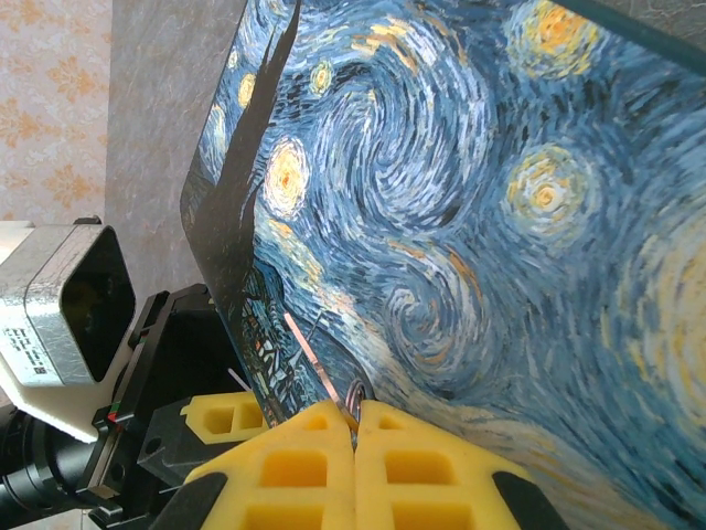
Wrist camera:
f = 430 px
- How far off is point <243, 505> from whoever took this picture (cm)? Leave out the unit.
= 5.8
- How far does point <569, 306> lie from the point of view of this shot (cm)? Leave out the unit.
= 6.7
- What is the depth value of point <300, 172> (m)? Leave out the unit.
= 0.123
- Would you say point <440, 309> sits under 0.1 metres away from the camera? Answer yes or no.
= Yes
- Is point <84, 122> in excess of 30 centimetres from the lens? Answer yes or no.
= Yes
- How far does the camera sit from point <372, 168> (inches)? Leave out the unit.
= 4.0
